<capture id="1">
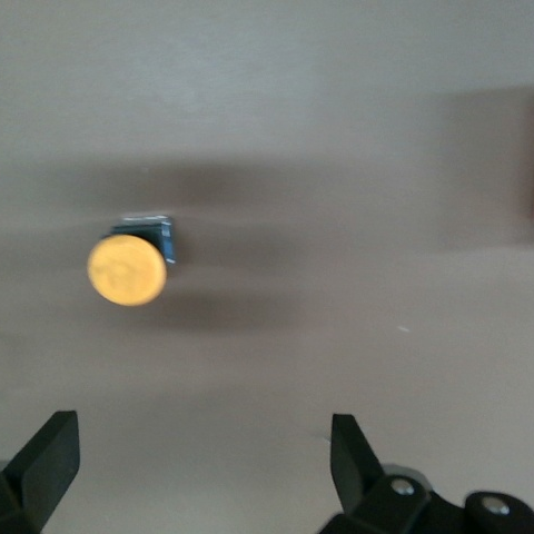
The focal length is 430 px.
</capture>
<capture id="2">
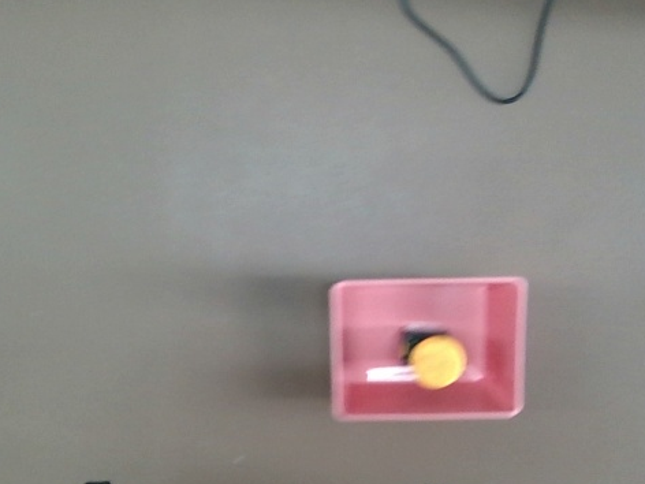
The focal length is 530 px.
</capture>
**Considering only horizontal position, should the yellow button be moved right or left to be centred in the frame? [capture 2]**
Left

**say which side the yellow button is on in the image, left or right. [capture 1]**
Left

